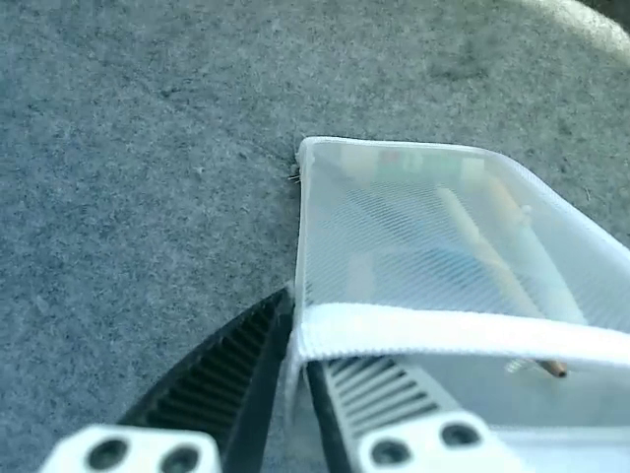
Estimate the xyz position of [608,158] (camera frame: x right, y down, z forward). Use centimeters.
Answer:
(18.3, -4.9, 27.7)

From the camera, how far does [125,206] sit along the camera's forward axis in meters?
0.269

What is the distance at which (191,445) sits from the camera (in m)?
0.074

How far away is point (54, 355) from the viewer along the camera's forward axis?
25.9 centimetres

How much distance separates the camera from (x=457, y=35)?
28.4 cm

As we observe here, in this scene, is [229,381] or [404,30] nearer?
[229,381]

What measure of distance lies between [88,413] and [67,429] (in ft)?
0.047

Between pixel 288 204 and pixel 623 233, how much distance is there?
205mm

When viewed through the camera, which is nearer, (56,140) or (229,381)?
(229,381)

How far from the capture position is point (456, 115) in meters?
0.278

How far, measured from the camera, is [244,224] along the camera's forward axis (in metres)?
0.269

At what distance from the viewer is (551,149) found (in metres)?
0.276

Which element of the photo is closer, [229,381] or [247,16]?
[229,381]

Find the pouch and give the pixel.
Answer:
(413, 247)

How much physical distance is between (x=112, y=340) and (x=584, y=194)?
11.66 inches

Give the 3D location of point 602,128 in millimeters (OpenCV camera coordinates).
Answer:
(181, -68, 279)

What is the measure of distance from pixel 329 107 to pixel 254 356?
204mm

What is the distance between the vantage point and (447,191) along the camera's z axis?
0.266 m

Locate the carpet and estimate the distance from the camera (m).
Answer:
(119,148), 0.273 m
